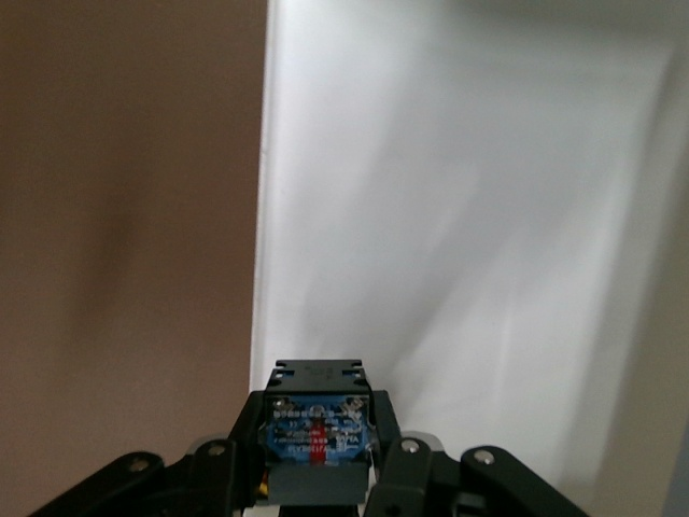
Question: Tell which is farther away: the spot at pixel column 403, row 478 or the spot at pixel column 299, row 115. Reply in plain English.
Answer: the spot at pixel column 299, row 115

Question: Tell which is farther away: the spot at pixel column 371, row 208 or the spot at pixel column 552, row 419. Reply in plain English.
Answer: the spot at pixel column 552, row 419

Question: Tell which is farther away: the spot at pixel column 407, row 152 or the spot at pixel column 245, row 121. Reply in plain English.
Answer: the spot at pixel column 245, row 121

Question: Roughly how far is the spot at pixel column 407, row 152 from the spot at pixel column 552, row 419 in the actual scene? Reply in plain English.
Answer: 16.3 centimetres or so.

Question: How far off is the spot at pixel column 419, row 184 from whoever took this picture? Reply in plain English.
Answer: Somewhere near 18.5 centimetres.

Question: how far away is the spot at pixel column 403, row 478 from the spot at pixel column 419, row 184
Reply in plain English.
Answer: I get 12.3 centimetres.

